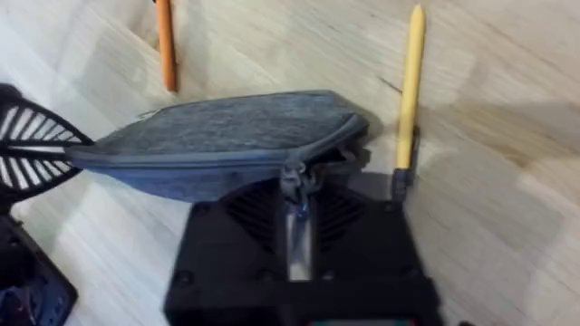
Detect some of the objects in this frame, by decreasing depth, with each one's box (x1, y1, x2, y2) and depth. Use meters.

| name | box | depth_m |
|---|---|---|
| orange pen | [156, 0, 177, 91] | 0.303 |
| yellow pen | [392, 5, 426, 201] | 0.234 |

